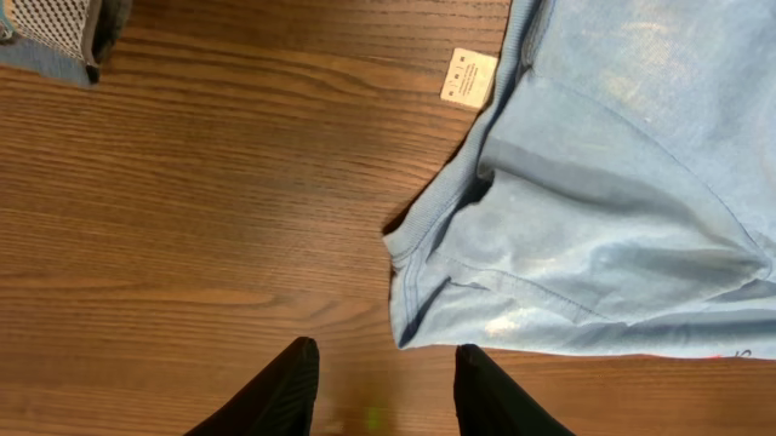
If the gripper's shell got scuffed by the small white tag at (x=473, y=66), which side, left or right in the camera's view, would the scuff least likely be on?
left
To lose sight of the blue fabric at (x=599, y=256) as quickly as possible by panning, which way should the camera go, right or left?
left
